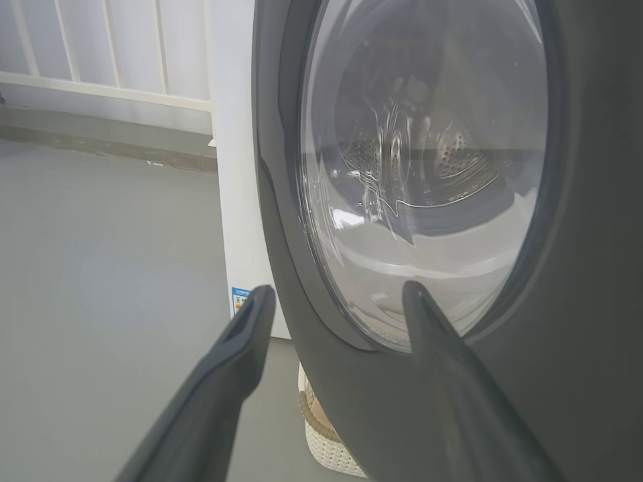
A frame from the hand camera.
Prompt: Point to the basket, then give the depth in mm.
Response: (x=330, y=456), 444 millimetres

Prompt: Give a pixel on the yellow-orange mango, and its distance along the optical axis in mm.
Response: yellow-orange mango not found

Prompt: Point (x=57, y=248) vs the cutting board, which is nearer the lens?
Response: not in the image

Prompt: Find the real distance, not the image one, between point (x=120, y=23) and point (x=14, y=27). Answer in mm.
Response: 406

